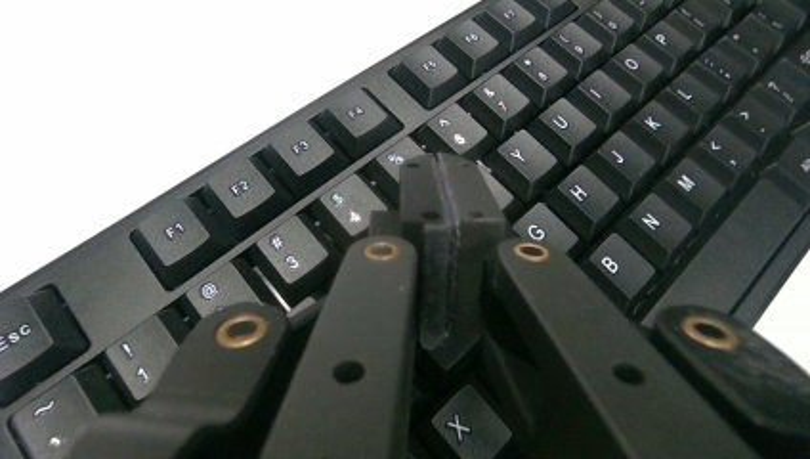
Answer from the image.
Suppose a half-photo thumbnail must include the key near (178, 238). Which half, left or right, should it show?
Left
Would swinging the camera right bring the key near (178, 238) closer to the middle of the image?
No
